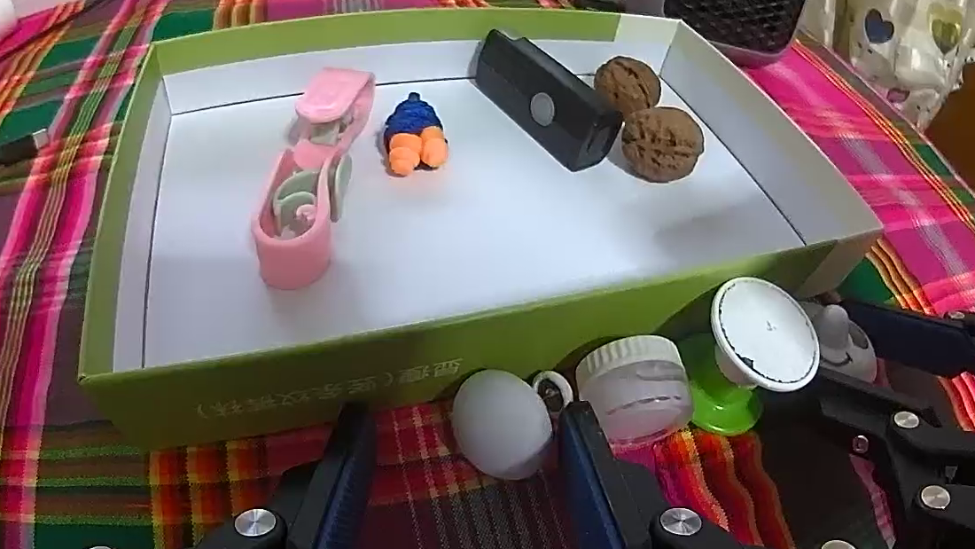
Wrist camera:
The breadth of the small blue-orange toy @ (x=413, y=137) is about 2.0 cm.
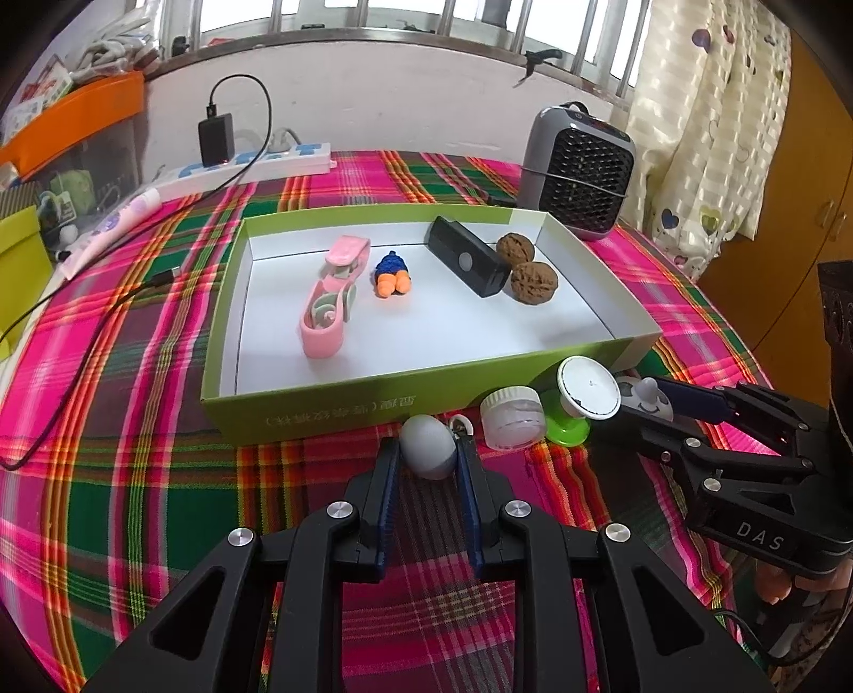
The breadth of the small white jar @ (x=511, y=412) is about 2.6 cm.
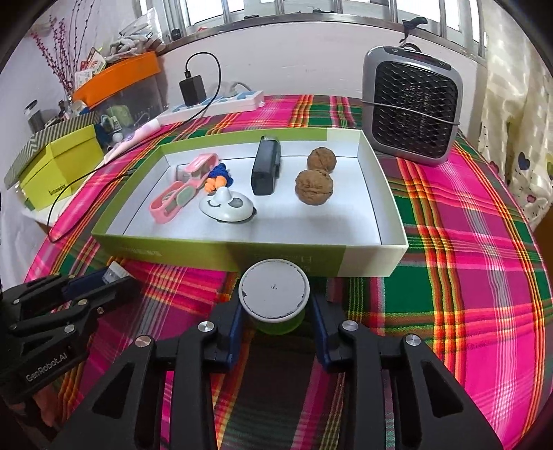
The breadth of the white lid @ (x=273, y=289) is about 3.4 cm.
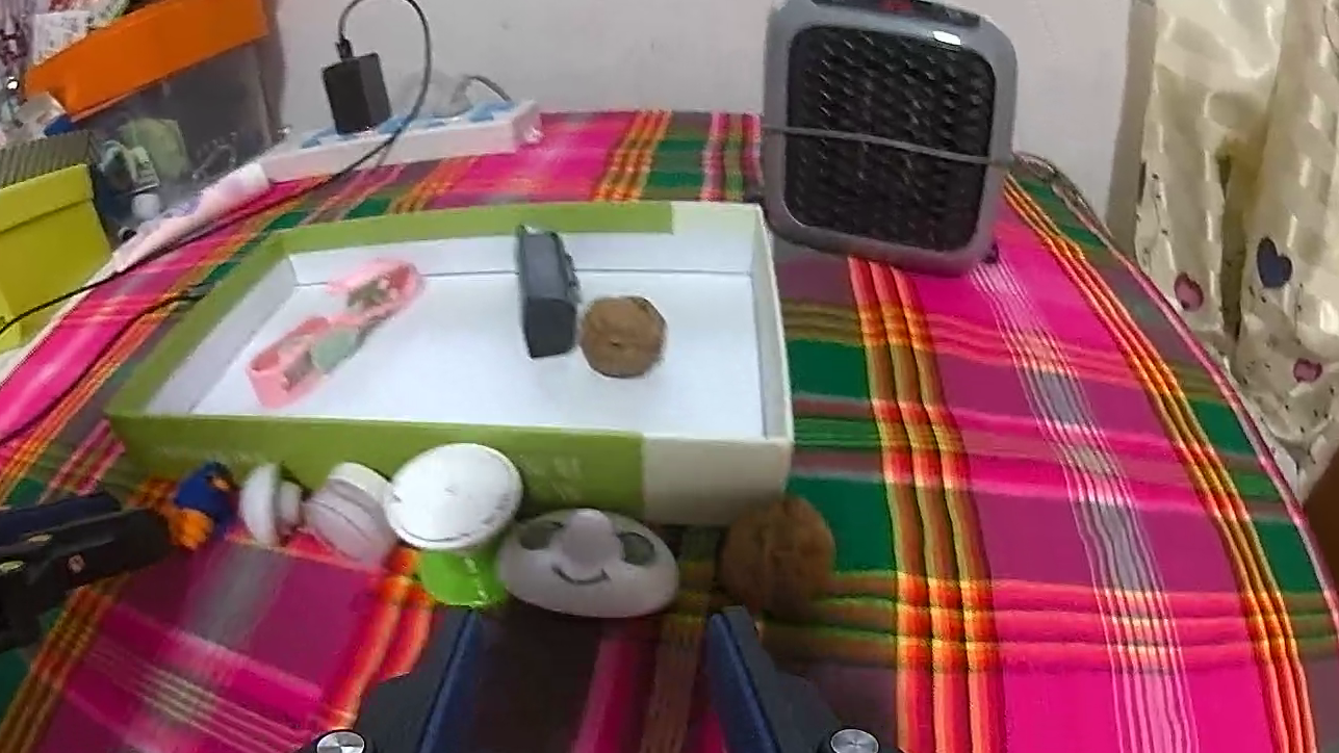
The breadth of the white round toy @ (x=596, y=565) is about 2.5 cm.
